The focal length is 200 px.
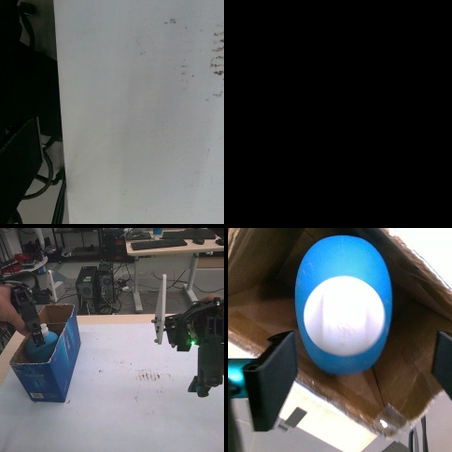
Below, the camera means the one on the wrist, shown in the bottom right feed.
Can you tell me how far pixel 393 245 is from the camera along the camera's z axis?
10.2 cm

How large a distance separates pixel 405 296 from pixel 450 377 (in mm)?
181

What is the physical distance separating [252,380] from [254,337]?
6.6 centimetres

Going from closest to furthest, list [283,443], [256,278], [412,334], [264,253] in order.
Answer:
1. [264,253]
2. [256,278]
3. [412,334]
4. [283,443]

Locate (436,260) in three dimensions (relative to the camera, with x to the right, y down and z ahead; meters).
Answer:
(0.123, -0.102, 0.253)

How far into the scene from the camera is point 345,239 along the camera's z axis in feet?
0.337

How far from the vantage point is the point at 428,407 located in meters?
0.132

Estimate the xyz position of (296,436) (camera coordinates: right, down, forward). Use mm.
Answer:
(-81, 181, 382)

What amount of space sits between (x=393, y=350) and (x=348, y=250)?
142 millimetres

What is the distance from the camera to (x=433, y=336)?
165 millimetres

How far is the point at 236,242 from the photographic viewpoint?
101 millimetres

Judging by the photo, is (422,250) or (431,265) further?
(422,250)

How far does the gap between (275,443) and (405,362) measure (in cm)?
32.4

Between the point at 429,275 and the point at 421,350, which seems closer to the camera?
the point at 429,275

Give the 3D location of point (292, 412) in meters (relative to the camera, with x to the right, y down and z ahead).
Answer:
(-0.083, 0.128, 0.360)

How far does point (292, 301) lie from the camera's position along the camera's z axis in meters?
0.232

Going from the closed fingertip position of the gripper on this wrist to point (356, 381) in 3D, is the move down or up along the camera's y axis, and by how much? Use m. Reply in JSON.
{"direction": "down", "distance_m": 0.028}

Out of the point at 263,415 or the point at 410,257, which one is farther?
the point at 410,257

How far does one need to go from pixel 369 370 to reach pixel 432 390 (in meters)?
0.085

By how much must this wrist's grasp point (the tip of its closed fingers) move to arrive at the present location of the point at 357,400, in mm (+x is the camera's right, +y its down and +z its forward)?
(-1, 37, 37)

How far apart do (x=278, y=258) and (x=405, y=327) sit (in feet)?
0.504

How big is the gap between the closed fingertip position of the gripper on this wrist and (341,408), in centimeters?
4.6

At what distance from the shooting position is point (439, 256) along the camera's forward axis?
251 millimetres

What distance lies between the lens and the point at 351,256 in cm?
9.6

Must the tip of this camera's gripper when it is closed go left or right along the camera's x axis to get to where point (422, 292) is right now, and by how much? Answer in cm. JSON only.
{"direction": "right", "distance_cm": 5.0}

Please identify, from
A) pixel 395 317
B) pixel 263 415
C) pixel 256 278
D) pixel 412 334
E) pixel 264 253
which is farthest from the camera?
pixel 395 317

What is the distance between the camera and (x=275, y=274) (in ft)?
0.796
